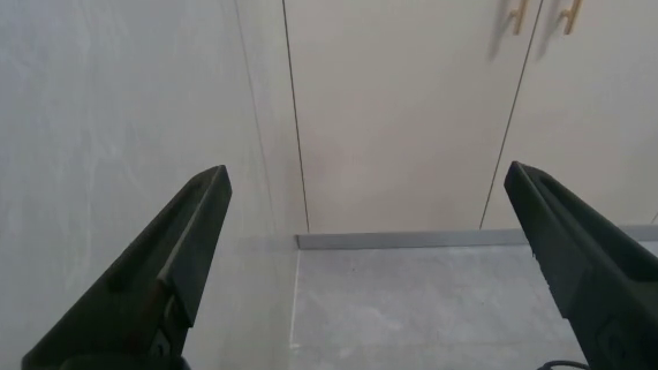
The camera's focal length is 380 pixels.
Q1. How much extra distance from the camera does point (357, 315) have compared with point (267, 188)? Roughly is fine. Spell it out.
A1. two hundred thirty-three millimetres

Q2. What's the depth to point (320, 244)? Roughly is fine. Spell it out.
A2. nine hundred thirty-nine millimetres

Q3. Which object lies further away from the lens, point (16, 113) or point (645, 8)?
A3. point (645, 8)

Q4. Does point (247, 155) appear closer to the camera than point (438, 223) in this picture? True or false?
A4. true

